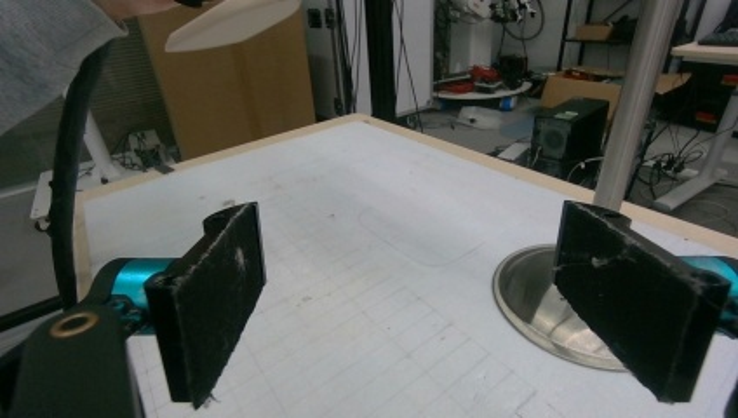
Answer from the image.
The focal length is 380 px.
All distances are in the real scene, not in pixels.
pixel (679, 136) to pixel (258, 277) dist: 273.7 centimetres
pixel (587, 352) camera distance: 27.3 centimetres
estimated depth of pixel (336, 378): 27.4 centimetres
viewer distance to pixel (679, 136): 211.9 centimetres
